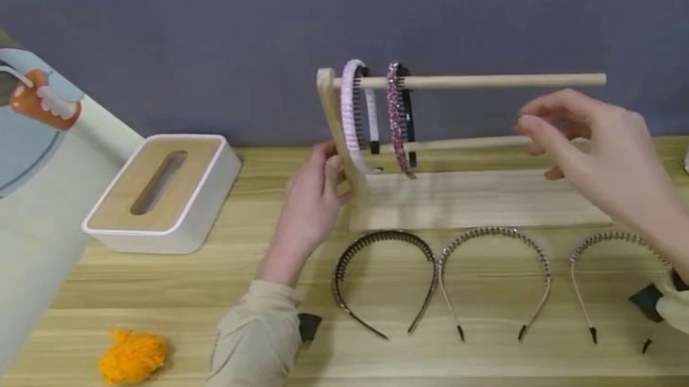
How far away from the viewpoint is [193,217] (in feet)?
1.998

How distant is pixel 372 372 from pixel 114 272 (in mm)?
350

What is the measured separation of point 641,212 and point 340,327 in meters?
0.347

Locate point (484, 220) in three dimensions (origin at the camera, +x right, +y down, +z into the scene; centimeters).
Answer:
(17.6, 3.9, 54.3)

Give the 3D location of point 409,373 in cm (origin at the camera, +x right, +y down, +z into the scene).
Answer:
(6.8, 20.4, 46.1)

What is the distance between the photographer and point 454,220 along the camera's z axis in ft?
1.817

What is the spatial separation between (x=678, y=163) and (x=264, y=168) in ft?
2.007

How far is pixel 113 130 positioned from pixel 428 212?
0.467 meters

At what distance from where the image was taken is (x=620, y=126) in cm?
27.0

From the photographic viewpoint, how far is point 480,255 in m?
0.516

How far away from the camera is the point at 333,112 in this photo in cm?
42.0

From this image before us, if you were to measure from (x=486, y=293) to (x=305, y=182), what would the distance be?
0.242m

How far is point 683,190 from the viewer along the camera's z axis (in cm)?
51.4

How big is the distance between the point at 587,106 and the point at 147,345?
497mm

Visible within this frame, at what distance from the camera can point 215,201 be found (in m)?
0.647

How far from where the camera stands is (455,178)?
596 millimetres

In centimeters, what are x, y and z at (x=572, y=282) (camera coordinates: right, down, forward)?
(25.7, 11.5, 46.9)

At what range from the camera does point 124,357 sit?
1.668 ft
